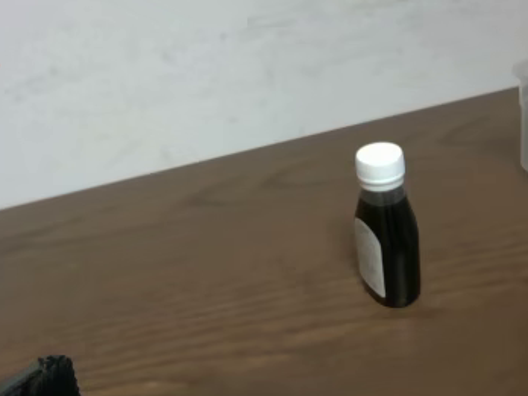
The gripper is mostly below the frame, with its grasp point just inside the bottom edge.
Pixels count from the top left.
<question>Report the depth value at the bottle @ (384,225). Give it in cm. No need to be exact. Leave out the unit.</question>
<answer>31</answer>
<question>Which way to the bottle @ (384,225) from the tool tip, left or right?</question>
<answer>right</answer>
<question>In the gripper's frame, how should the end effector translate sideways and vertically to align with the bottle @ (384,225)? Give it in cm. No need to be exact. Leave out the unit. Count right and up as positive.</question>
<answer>[5, -8]</answer>
